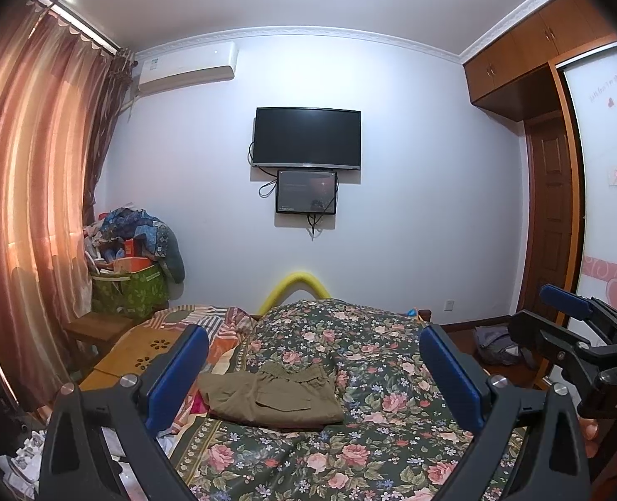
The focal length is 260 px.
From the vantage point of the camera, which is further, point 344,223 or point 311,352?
point 344,223

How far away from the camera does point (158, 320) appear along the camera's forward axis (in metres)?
1.044

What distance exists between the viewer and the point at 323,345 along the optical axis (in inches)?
32.23

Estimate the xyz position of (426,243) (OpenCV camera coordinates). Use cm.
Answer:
(91.3, -5.7, 182.5)

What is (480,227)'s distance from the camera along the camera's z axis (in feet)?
6.015

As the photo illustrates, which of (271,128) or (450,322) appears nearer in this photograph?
(271,128)

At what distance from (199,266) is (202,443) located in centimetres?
155.0

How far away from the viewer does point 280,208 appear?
1.655 metres

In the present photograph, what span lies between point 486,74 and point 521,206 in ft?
4.276

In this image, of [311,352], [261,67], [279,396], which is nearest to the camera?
[279,396]

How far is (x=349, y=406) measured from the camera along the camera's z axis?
20.08 inches

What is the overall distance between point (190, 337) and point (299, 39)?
226.1 centimetres

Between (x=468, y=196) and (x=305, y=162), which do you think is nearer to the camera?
(x=305, y=162)

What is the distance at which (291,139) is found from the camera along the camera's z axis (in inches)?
62.62

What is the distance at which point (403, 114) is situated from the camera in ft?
5.494

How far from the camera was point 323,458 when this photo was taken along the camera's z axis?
341 millimetres

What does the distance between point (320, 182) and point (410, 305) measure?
1178 millimetres

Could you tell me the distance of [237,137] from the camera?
164.0cm

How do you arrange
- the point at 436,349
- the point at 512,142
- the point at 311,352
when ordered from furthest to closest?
the point at 512,142 > the point at 311,352 > the point at 436,349

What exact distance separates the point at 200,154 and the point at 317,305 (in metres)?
1.370

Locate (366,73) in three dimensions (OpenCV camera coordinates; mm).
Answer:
(443, -1388, 1612)

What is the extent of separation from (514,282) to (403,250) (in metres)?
1.394

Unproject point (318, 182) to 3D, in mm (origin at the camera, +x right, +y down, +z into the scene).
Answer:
(67, -447, 1644)
